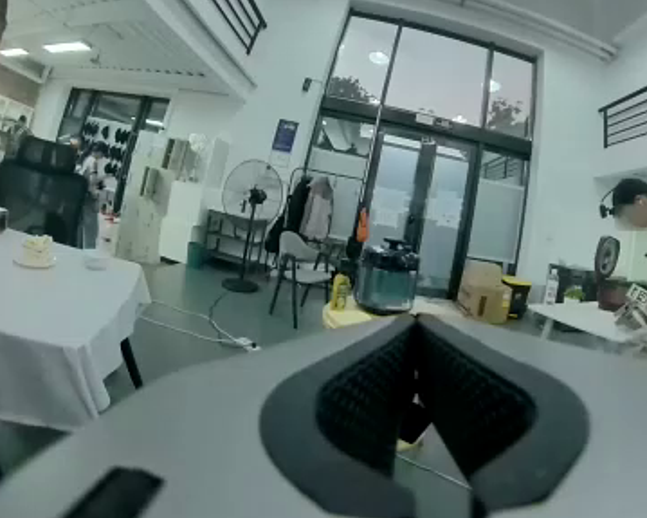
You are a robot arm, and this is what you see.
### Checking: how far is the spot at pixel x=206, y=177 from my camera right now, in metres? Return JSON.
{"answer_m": 3.64}

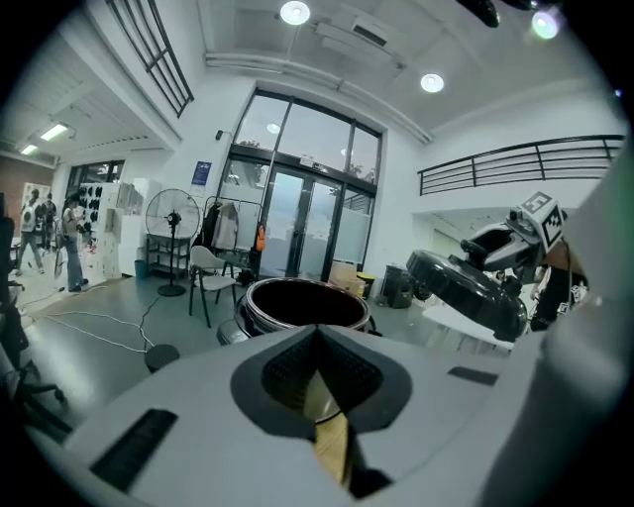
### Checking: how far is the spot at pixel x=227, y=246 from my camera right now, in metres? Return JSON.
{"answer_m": 2.39}

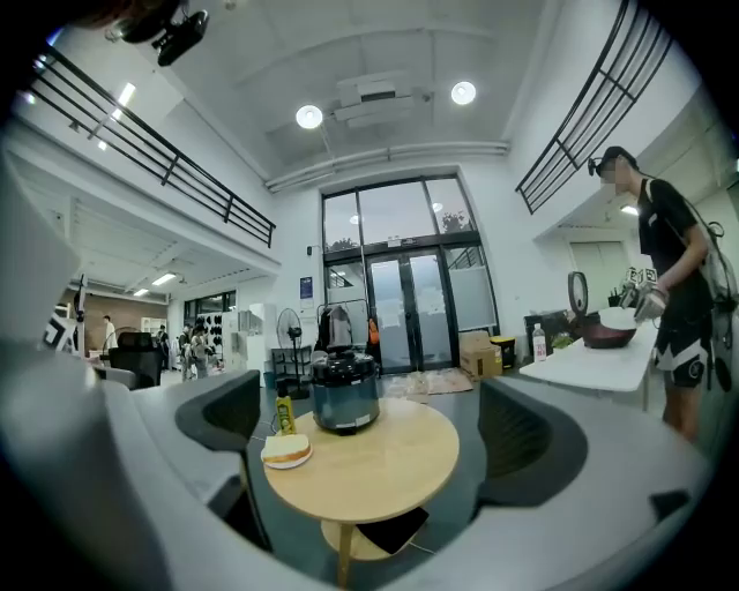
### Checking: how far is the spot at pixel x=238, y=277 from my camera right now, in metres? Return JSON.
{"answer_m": 3.95}

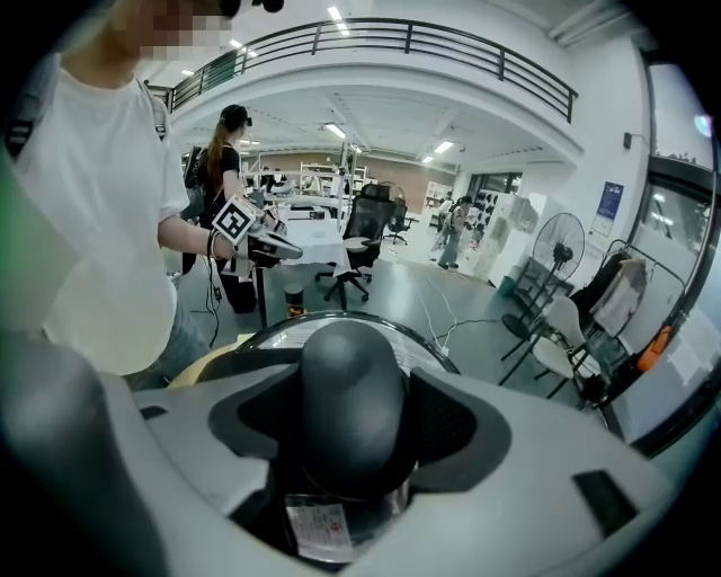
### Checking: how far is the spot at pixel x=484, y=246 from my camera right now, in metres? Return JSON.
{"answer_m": 3.06}

